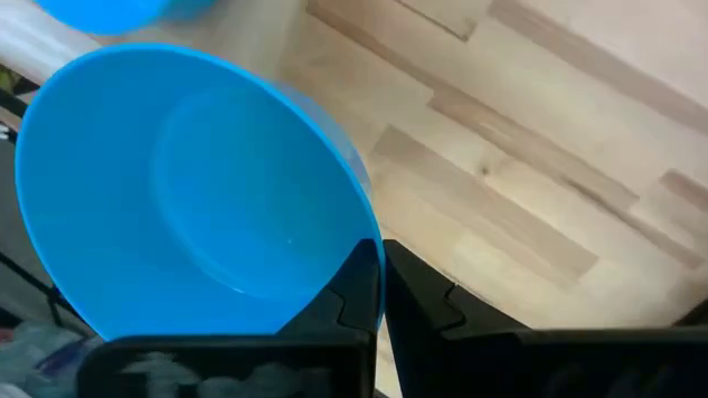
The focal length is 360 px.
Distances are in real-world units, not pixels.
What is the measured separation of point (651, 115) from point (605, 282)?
0.143 metres

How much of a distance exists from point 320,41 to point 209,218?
234mm

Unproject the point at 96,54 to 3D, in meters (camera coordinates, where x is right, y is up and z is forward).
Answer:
(-0.066, 0.037, 0.092)

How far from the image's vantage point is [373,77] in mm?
323

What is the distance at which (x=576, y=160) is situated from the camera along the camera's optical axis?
0.294 meters

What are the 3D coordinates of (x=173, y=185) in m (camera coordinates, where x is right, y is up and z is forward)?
(-0.072, 0.006, 0.145)

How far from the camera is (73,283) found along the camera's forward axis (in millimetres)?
125

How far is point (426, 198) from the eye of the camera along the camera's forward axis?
1.118 feet

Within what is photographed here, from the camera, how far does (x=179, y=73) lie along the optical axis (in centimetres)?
10.9

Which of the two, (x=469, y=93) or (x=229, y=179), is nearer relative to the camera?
(x=229, y=179)

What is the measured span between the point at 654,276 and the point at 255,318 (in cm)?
33.1

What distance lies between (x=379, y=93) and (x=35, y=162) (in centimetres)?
25.9

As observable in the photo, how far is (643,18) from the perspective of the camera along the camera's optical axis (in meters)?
0.254

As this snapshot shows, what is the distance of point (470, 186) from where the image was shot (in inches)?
12.82

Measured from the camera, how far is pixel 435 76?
0.307 metres

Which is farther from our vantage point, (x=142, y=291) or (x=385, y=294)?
(x=142, y=291)

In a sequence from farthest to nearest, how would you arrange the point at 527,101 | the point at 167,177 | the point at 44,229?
the point at 527,101
the point at 167,177
the point at 44,229

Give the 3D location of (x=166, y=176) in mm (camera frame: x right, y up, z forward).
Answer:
(-74, 9, 143)

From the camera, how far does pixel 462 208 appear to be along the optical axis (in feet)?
1.095

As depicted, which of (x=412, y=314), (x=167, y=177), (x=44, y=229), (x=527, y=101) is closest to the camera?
(x=412, y=314)

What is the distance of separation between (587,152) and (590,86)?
51mm

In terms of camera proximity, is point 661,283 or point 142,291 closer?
point 142,291

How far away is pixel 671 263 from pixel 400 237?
22.5cm
